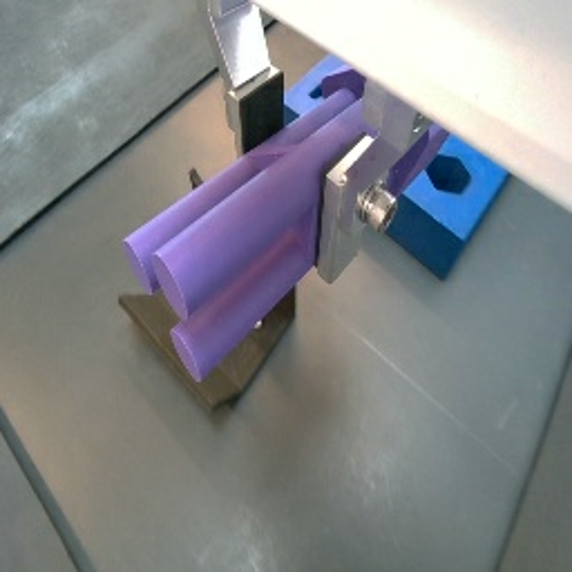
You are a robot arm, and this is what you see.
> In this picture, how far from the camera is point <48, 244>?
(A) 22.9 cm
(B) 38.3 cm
B
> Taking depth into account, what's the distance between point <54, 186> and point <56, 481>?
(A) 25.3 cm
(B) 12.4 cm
A
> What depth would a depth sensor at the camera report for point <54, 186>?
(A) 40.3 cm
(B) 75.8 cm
A
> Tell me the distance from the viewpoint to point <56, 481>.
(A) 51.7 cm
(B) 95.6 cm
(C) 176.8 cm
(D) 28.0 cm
D
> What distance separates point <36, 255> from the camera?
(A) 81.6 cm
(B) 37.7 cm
B
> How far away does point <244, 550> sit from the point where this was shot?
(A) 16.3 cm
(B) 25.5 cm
B
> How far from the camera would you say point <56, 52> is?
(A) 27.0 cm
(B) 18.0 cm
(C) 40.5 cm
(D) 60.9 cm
C
